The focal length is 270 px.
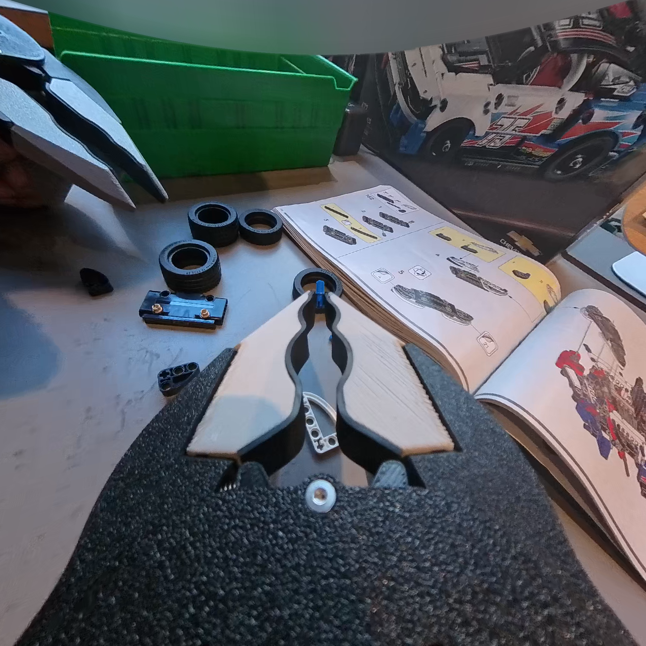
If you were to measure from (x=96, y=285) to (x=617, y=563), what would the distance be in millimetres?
376

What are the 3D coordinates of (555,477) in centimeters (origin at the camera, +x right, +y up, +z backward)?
(14.0, -9.3, -16.3)

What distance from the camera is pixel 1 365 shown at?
0.528ft

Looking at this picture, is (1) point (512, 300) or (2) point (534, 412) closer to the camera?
(2) point (534, 412)

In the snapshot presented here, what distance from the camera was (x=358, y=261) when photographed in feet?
0.823

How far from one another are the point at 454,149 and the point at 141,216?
379 millimetres

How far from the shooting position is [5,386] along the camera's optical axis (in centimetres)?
15.5

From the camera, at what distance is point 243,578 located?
0.137 ft

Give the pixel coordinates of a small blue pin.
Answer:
(319, 290)

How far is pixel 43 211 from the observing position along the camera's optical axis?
24.2cm

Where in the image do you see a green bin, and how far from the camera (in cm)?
(209, 115), 27.4 cm

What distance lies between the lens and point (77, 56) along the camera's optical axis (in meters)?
0.203

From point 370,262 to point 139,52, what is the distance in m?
0.415

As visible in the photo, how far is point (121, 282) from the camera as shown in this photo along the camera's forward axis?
0.694ft

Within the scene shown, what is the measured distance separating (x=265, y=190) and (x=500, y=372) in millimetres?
310

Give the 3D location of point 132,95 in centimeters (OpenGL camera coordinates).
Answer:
(-16.5, 19.7, -23.5)

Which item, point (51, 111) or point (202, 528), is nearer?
point (202, 528)

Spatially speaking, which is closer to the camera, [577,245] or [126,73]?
[126,73]

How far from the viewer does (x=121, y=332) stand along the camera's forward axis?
187 mm

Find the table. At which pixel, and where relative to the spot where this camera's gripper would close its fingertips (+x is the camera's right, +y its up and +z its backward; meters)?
(87,437), offset (-0.128, -0.076, 0.005)

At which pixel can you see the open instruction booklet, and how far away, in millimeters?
(419, 272), 247 millimeters
